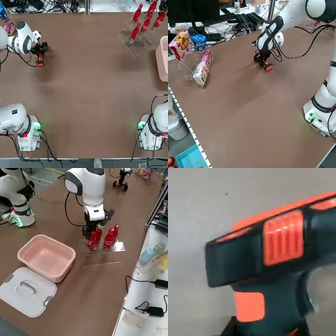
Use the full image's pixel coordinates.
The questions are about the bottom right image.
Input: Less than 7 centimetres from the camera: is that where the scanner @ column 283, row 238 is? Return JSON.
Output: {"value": false}
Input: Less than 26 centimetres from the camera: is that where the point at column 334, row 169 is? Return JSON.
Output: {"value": true}
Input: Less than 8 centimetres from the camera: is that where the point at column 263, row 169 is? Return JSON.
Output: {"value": false}
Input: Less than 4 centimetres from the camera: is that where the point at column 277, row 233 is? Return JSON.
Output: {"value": false}
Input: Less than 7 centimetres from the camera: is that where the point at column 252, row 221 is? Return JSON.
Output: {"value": false}
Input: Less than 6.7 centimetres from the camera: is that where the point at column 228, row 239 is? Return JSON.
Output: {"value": false}
